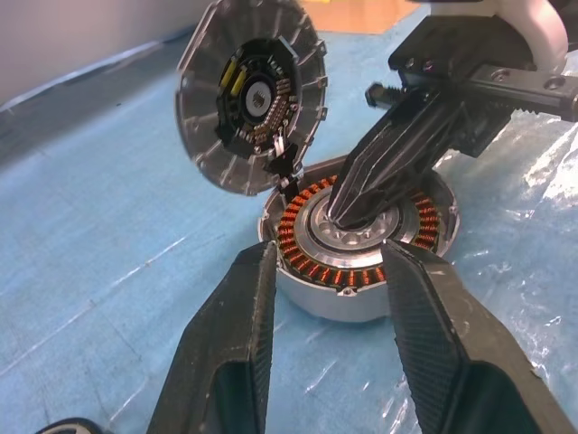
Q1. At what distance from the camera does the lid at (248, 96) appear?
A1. Roughly 16.6 centimeters.

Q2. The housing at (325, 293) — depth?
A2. Roughly 14.6 centimeters.

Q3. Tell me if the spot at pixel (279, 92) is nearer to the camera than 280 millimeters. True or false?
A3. True.

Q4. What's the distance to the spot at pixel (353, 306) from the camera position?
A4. Roughly 14.7 centimeters.

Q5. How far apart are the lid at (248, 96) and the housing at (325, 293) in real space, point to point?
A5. Roughly 9.6 centimeters.

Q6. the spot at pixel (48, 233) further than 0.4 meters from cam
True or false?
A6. False.

